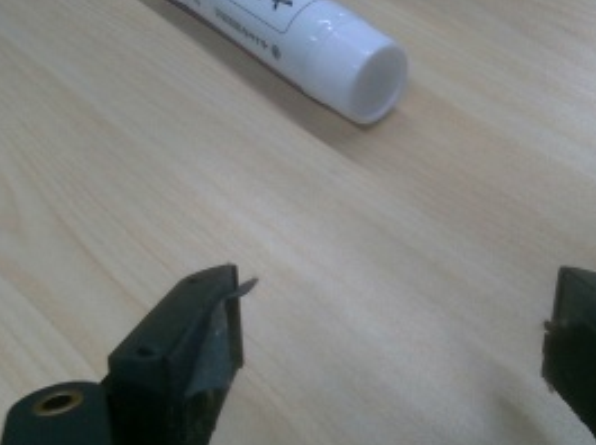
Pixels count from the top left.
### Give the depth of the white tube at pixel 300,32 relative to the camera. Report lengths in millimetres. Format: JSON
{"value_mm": 154}

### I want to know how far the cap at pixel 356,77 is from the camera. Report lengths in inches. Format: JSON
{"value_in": 5.9}

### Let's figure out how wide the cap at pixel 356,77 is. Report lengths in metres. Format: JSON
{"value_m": 0.031}

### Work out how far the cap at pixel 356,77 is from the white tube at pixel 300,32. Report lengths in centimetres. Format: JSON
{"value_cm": 2.5}

